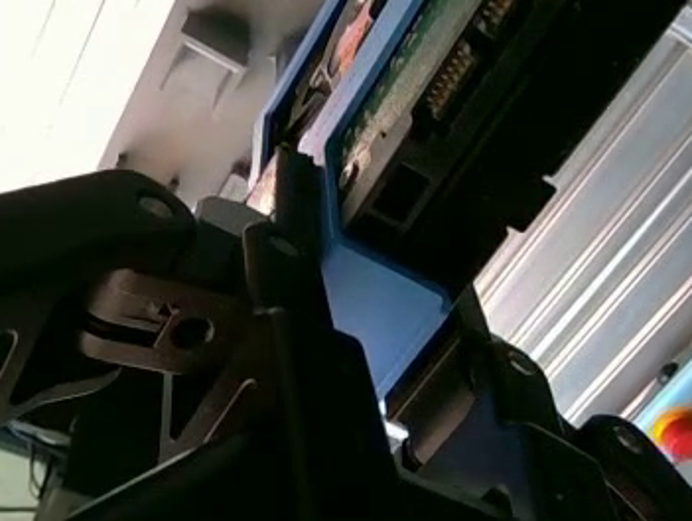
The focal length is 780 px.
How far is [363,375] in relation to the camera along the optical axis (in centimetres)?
9.3

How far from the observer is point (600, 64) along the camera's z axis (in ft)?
0.384

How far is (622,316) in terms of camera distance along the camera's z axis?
55.0 cm

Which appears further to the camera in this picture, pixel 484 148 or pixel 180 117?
pixel 180 117

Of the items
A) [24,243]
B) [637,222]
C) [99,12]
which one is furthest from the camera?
[637,222]

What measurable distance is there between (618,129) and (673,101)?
3.4cm

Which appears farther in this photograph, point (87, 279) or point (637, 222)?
point (637, 222)

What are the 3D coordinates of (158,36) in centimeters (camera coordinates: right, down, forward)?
(-10.3, -12.3, 42.9)

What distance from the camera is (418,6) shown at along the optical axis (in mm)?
145

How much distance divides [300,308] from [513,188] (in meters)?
0.044

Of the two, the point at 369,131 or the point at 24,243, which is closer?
the point at 24,243

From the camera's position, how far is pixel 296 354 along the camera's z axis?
0.295 ft

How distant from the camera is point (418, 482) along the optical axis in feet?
0.289

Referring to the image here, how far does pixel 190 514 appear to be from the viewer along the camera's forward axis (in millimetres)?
71

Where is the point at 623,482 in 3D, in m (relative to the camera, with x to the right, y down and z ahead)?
(0.040, 0.032, 0.113)

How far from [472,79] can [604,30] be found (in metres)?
0.020

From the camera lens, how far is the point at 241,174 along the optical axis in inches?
18.10

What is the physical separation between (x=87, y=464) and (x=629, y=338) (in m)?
0.930

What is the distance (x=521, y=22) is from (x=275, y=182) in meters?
0.051

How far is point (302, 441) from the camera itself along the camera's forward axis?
78mm

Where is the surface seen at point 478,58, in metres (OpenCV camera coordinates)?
(0.020, -0.031, 0.121)

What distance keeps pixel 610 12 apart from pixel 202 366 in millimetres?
77

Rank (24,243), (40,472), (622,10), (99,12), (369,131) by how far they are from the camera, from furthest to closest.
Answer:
(40,472)
(99,12)
(369,131)
(622,10)
(24,243)
